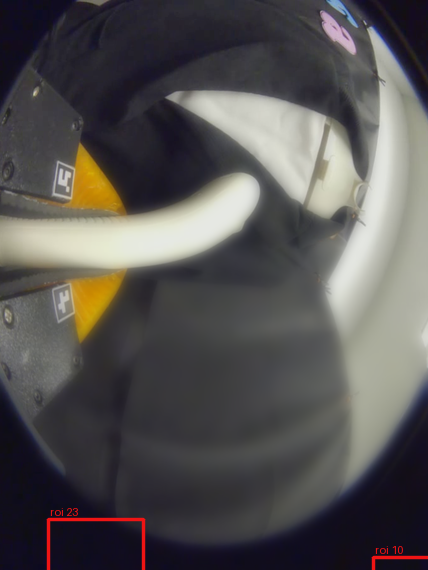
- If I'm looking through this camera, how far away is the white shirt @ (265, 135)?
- 15.1 centimetres
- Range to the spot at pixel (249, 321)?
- 56.7 centimetres
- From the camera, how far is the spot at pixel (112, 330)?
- 43.2 centimetres
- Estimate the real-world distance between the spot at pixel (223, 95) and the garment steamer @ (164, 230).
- 14.5 centimetres
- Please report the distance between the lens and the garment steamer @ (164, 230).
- 10.6 centimetres
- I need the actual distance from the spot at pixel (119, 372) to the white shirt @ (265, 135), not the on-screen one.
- 50.2 centimetres
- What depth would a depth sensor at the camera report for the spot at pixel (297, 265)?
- 26.4 centimetres
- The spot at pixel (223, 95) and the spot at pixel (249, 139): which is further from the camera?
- the spot at pixel (249, 139)
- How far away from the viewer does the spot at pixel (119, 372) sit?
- 37.2 centimetres
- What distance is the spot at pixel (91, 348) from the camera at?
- 37.6 centimetres
